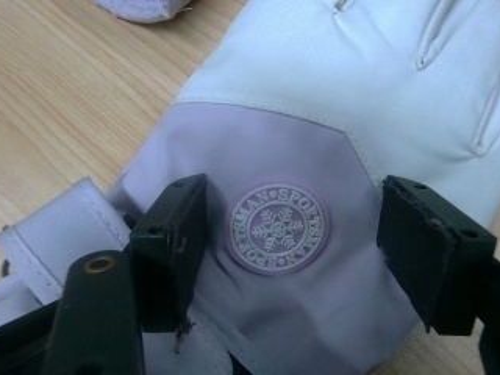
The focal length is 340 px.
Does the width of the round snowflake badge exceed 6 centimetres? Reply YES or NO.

NO

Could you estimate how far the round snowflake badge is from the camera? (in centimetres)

9 centimetres

